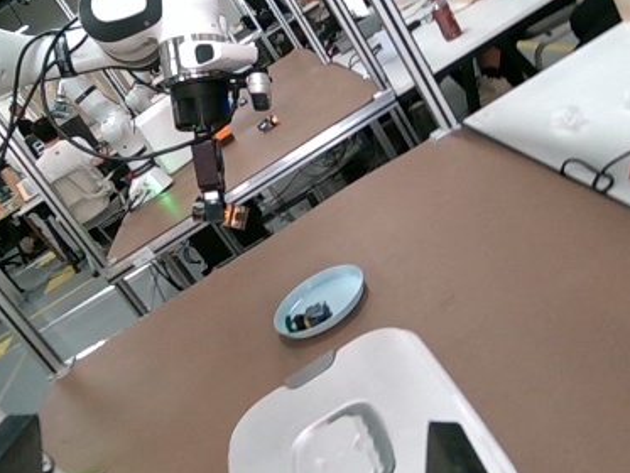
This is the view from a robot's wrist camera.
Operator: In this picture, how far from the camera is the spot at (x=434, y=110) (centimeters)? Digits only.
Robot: 160.4
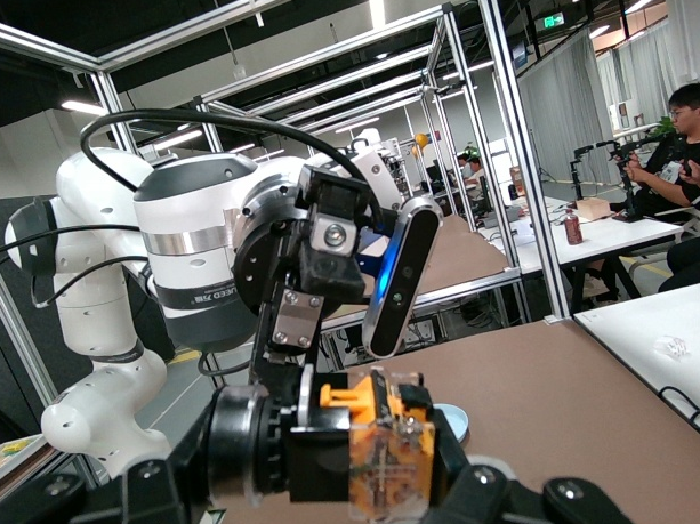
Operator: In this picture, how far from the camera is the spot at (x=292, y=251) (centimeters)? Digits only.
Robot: 25.9
